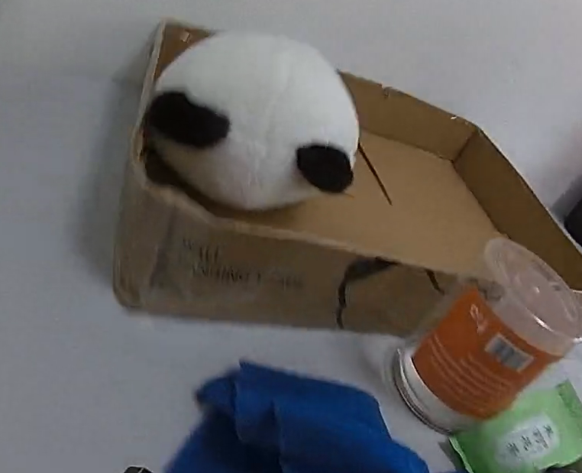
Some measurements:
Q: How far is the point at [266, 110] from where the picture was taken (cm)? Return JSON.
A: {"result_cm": 32.6}
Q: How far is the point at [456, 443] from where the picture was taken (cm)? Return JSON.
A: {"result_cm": 25.8}
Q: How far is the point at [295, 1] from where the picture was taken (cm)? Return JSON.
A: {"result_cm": 48.3}
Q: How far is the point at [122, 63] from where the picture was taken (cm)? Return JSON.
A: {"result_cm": 48.3}
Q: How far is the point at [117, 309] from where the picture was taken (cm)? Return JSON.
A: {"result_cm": 26.0}
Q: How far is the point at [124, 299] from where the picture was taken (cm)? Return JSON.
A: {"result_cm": 26.2}
